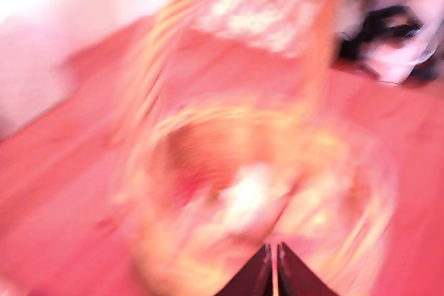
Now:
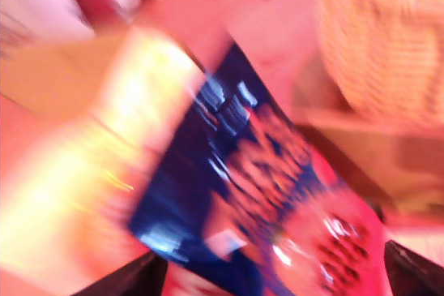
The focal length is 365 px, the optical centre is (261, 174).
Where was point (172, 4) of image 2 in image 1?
[46, 189]
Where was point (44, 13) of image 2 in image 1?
out of view
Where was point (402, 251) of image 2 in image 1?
on the gripper
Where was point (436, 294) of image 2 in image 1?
on the gripper
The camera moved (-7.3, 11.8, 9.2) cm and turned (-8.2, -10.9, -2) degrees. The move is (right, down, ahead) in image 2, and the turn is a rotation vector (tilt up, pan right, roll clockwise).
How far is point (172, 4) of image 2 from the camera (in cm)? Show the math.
Same point in image 1: (46, 189)
Lens distortion: small
Without the rotation = (46, 189) rotated by (8.2, 10.9, 2) degrees = (131, 132)
Parallax in y = 132 - 4 = 128 px
Pixels from centre = 132 - 174 = -42 px
Depth = (focal length · move down - pixels from centre · move ahead) / parallax = (365 · 11.8 - (-42) · 9.2) / 128 = (4307 - (-386.4)) / 128 = 4693.4 / 128 = 36.7 cm
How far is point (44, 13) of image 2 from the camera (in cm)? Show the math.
Same point in image 1: out of view, so can't triangulate
Depth ≈ 36.5 cm
